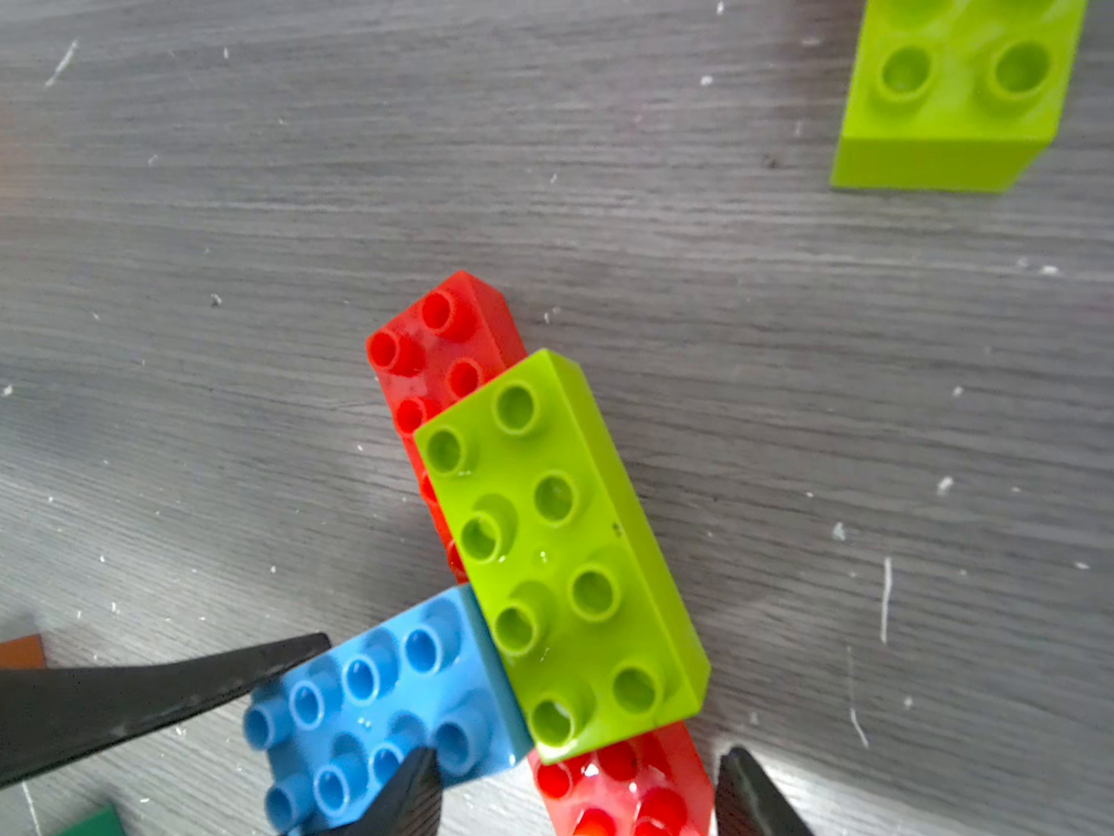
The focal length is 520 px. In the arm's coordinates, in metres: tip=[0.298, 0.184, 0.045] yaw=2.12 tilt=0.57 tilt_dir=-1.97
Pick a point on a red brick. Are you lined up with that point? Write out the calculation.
Red brick: at (624, 811)
Where the gripper would land: (609, 744)
Gap right in the image: about 0.002 m
Gap up in the image: about -0.013 m
Image right, in the arm's axes = (cos(yaw), sin(yaw)) = (cos(2.12), sin(2.12)) = (-0.522, 0.853)
Image up, in the arm's axes = (-sin(yaw), cos(yaw)) = (-0.853, -0.522)
Move = gap right * image right + gap up * image up = 0.002 * (-0.522, 0.853) + (-0.013) * (-0.853, -0.522) = (0.010, 0.008) m
New position = tip + move = (0.298, 0.184) + (0.010, 0.008) = (0.308, 0.192) m
Distance to move = sqrt(0.010^2 + 0.008^2) = 0.013 m
Lined up (within 0.02 m)? 0.013 < 0.02, so yes
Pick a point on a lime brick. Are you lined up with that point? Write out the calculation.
Lime brick: at (952, 88)
Where the gripper would land: (609, 744)
Gap right in the image: about 0.058 m
Gap up in the image: about 0.110 m
Image right, in the arm's axes = (cos(yaw), sin(yaw)) = (cos(2.12), sin(2.12)) = (-0.522, 0.853)
Image up, in the arm's axes = (-sin(yaw), cos(yaw)) = (-0.853, -0.522)
Move = gap right * image right + gap up * image up = 0.058 * (-0.522, 0.853) + 0.110 * (-0.853, -0.522) = (-0.124, -0.008) m
New position = tip + move = (0.298, 0.184) + (-0.124, -0.008) = (0.174, 0.176) m
Distance to move = sqrt((-0.124)^2 + (-0.008)^2) = 0.124 m
Lined up (within 0.02 m)? 0.124 >= 0.02, so no
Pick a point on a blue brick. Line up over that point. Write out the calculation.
Blue brick: at (362, 713)
Where the gripper would land: (609, 744)
Gap right in the image: about -0.047 m
Gap up in the image: about 0.004 m
Image right, in the arm's axes = (cos(yaw), sin(yaw)) = (cos(2.12), sin(2.12)) = (-0.522, 0.853)
Image up, in the arm's axes = (-sin(yaw), cos(yaw)) = (-0.853, -0.522)
Move = gap right * image right + gap up * image up = -0.047 * (-0.522, 0.853) + 0.004 * (-0.853, -0.522) = (0.021, -0.042) m
New position = tip + move = (0.298, 0.184) + (0.021, -0.042) = (0.319, 0.142) m
Distance to move = sqrt(0.021^2 + (-0.042)^2) = 0.047 m
Lined up before the move (within 0.02 m)? 0.047 >= 0.02, so no
